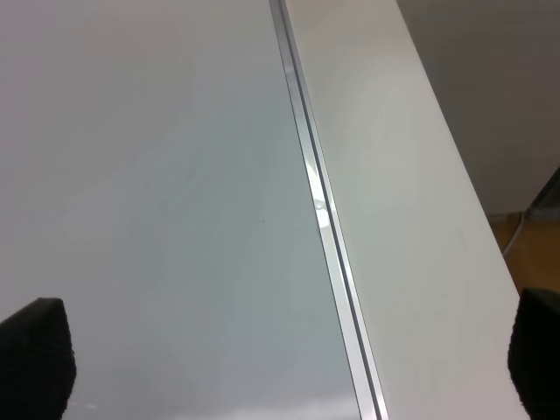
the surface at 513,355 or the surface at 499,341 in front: The surface at 513,355.
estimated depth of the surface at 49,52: 0.55 m.
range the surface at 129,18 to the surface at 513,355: 0.58 m.
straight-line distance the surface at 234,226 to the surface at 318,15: 0.32 m.
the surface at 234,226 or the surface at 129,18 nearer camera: The surface at 234,226.
